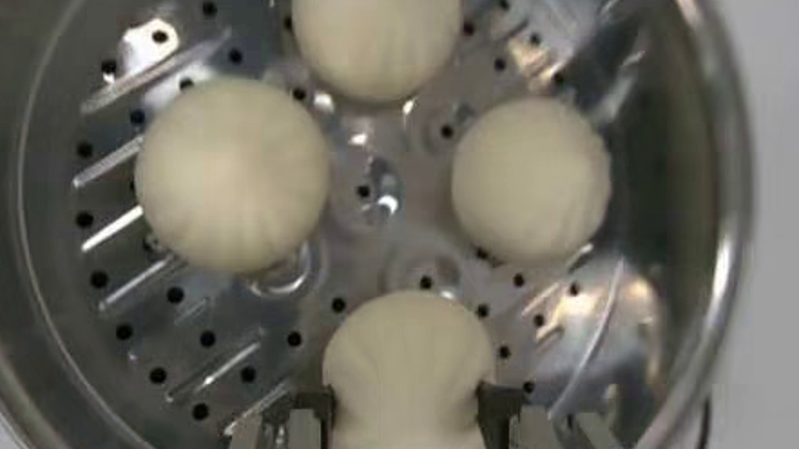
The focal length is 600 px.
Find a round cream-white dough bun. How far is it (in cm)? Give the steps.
Pixel: (234, 154)
Endpoints: (145, 136), (320, 214)
Apparent span = √((320 − 145)² + (214 − 136)²) = 192 px
Real span ≈ 7.1 cm
Depth = focal length × real span ÷ apparent span = 600 × 7.1 ÷ 192 = 22.2 cm
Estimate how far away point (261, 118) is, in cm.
22.1
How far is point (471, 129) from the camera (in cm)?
26.8
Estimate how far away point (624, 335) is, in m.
0.275
